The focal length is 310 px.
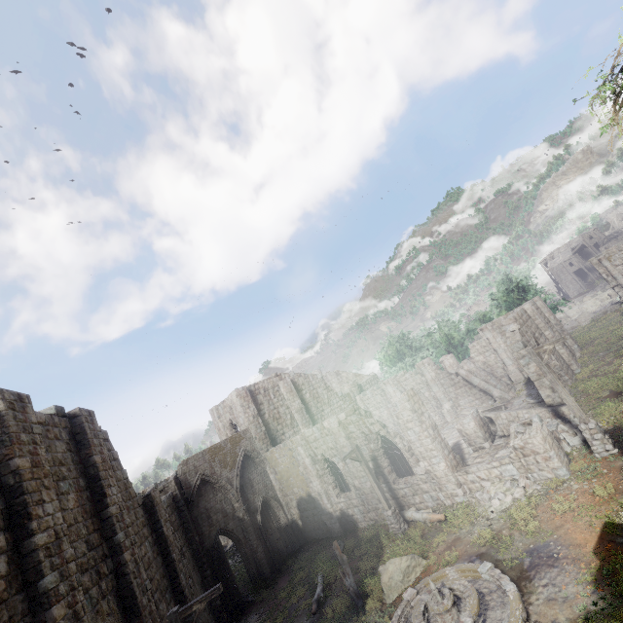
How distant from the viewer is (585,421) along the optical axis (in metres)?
12.9

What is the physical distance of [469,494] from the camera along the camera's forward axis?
15008mm

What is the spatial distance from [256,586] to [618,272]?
46.3m

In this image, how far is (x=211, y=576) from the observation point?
19375 mm

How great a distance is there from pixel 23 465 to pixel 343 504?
61.3ft

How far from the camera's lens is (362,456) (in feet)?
57.0

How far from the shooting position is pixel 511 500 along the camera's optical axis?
42.7 ft

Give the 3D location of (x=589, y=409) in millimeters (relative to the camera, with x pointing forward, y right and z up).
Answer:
(16484, 14707, -5177)

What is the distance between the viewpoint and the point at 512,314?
22766 millimetres

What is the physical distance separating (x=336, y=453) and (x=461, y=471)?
26.8ft

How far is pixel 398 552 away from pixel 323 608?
4.42 m

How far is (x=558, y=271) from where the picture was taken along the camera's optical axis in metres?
68.6

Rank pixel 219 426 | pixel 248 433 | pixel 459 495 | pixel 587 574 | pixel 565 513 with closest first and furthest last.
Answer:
pixel 587 574
pixel 565 513
pixel 459 495
pixel 248 433
pixel 219 426

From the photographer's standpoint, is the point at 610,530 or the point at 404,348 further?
the point at 404,348

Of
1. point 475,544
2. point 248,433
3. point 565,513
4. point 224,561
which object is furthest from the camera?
point 248,433

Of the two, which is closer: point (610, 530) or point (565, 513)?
point (610, 530)

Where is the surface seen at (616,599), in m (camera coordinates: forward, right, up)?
(7.41, 7.26, -6.84)

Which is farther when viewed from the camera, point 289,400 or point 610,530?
point 289,400

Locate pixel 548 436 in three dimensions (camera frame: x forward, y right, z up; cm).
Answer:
(1329, 1011, -534)

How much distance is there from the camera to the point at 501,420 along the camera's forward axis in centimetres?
1900

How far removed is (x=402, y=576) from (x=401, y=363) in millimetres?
34116

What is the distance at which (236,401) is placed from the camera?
1101 inches

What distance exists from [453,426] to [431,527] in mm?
14106
